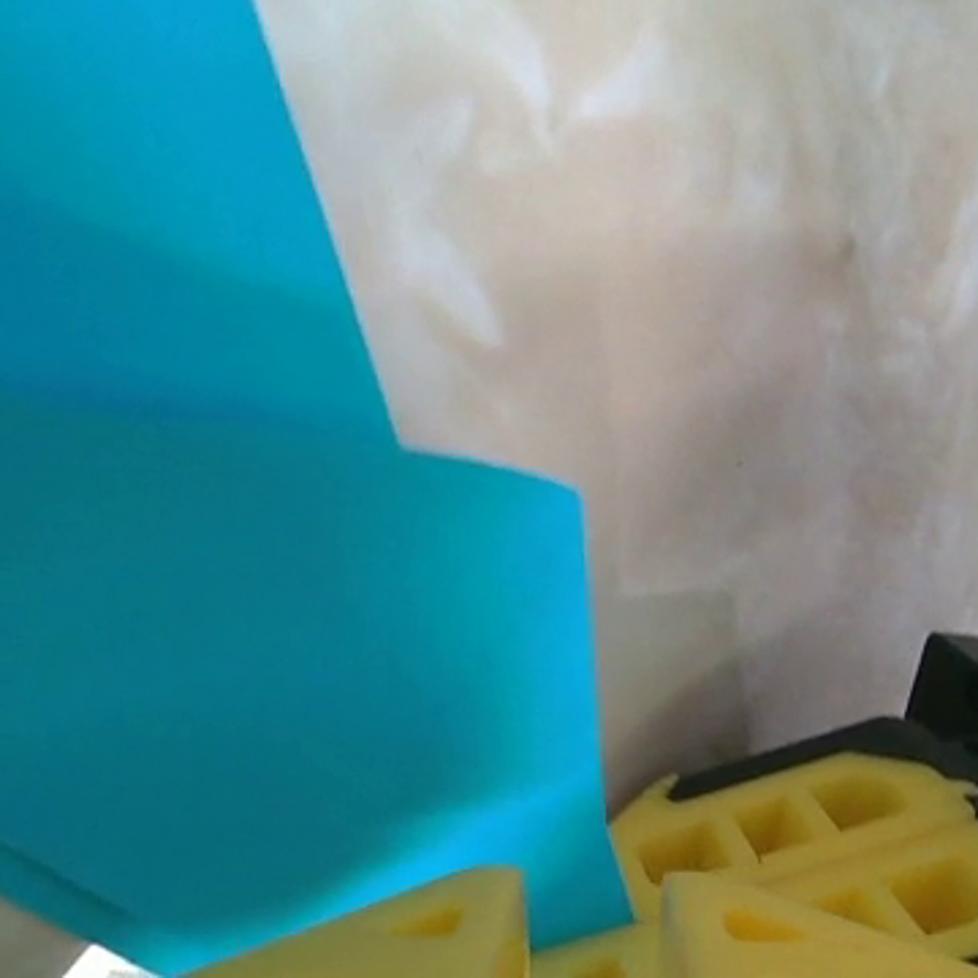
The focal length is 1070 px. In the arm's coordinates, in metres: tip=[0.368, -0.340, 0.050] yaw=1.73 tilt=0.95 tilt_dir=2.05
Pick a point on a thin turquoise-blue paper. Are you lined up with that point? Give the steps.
Thin turquoise-blue paper: pixel (205, 669)
Spot straight below the gripper: (364, 823)
Gap right in the image ≈ -0.017 m
Gap up in the image ≈ 0.021 m
Image right, in the arm's axes = (cos(yaw), sin(yaw)) = (cos(1.73), sin(1.73)) = (-0.159, 0.987)
Image up, in the arm's axes = (-sin(yaw), cos(yaw)) = (-0.987, -0.159)
Move = gap right × image right + gap up × image up = -0.017 × (-0.159, 0.987) + 0.021 × (-0.987, -0.159) = (-0.018, -0.020) m
New position = tip + move = (0.368, -0.340) + (-0.018, -0.020) = (0.350, -0.360) m
Distance to move = √((-0.018)² + (-0.020)²) = 0.027 m
Lined up (within 0.02 m)? 0.027 ≥ 0.02, so no
